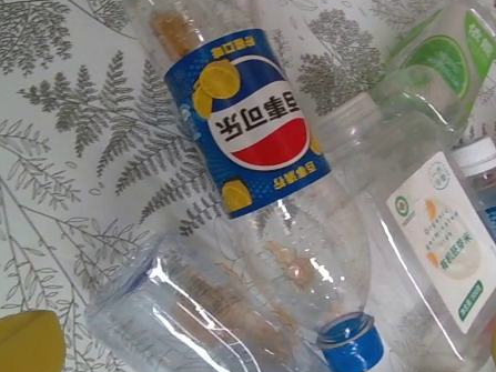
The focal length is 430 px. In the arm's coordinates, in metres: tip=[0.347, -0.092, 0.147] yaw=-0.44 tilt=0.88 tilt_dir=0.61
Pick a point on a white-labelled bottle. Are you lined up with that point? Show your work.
White-labelled bottle: at (443, 248)
Going straight down, the gripper lands at: (133, 313)
Gap right in the picture ≈ 0.157 m
Gap up in the picture ≈ 0.032 m
Picture right, in the arm's axes = (cos(yaw), sin(yaw)) = (cos(-0.44), sin(-0.44)) = (0.905, -0.426)
Picture up, in the arm's axes = (-sin(yaw), cos(yaw)) = (0.426, 0.905)
Move = gap right · picture right + gap up · picture up = 0.157 · (0.905, -0.426) + 0.032 · (0.426, 0.905) = (0.156, -0.038) m
Target = tip + move = (0.347, -0.092) + (0.156, -0.038) = (0.503, -0.130) m
Distance to move = √(0.156² + (-0.038)²) = 0.161 m
Lined up (within 0.02 m)? 0.161 ≥ 0.02, so no
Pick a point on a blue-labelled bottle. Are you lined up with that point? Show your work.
Blue-labelled bottle: at (243, 124)
Going straight down, the gripper lands at: (133, 313)
Gap right in the picture ≈ 0.030 m
Gap up in the picture ≈ 0.080 m
Picture right, in the arm's axes = (cos(yaw), sin(yaw)) = (cos(-0.44), sin(-0.44)) = (0.905, -0.426)
Picture up, in the arm's axes = (-sin(yaw), cos(yaw)) = (0.426, 0.905)
Move = gap right · picture right + gap up · picture up = 0.030 · (0.905, -0.426) + 0.080 · (0.426, 0.905) = (0.061, 0.060) m
Target = tip + move = (0.347, -0.092) + (0.061, 0.060) = (0.408, -0.032) m
Distance to move = √(0.061² + 0.060²) = 0.086 m
Lined up (within 0.02 m)? 0.086 ≥ 0.02, so no
